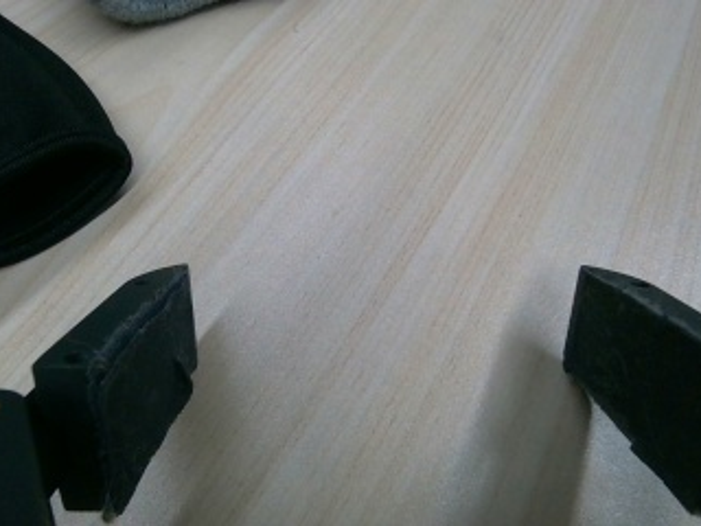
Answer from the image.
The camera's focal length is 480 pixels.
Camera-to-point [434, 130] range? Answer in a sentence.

The distance from the camera to point [434, 130] comes out to 13.6 cm.

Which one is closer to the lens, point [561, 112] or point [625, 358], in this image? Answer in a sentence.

Comparing how far point [561, 112] and point [625, 358] are from the camera, the nearer is point [625, 358].

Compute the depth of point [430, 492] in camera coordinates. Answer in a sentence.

Point [430, 492] is at a depth of 9.4 cm.

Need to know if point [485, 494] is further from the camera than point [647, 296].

yes

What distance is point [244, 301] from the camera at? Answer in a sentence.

The camera sees point [244, 301] at a depth of 11.1 cm.

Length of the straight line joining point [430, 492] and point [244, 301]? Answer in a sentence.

The straight-line distance between point [430, 492] and point [244, 301] is 5.7 cm.

